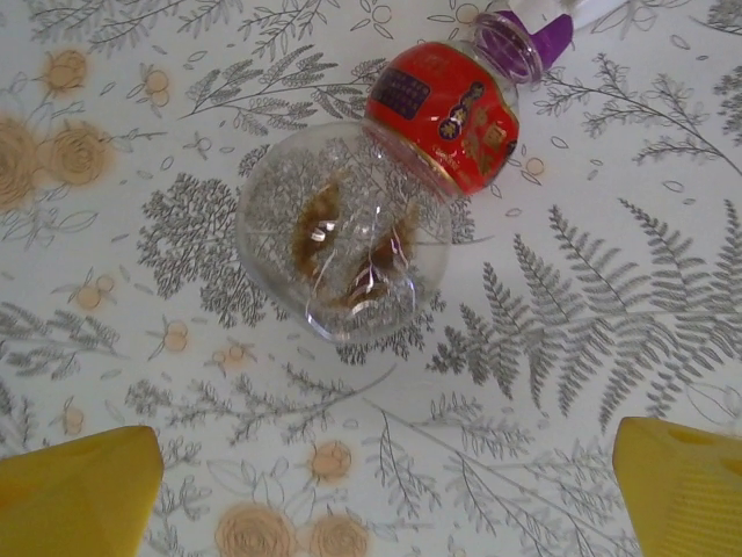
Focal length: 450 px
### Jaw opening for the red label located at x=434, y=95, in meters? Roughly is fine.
0.03 m

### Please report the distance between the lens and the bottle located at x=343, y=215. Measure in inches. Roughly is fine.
8 in

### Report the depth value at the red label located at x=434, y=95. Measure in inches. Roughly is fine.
6 in

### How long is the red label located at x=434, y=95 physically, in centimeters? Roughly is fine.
5 cm

